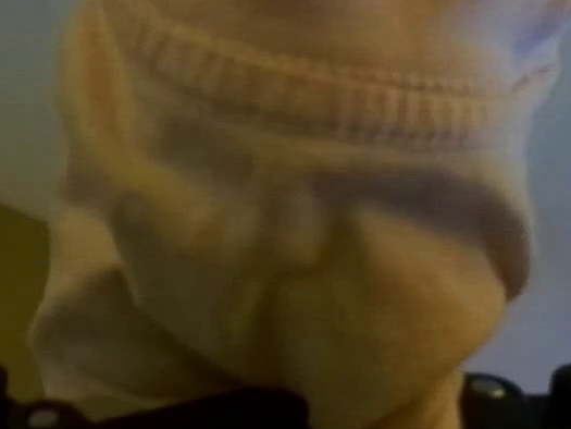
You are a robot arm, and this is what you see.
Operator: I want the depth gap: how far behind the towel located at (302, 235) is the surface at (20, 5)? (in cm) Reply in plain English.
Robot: Just about 31.0 centimetres.
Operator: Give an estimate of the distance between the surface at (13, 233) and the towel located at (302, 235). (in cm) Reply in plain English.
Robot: I'd say 33.6 centimetres.
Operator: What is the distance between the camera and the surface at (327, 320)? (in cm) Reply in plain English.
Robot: 12.4 centimetres, roughly.
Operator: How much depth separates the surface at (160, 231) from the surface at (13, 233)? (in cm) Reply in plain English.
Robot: The surface at (13, 233) is 30.0 centimetres farther back.
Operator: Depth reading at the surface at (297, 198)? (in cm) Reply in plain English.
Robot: Around 11.9 centimetres.
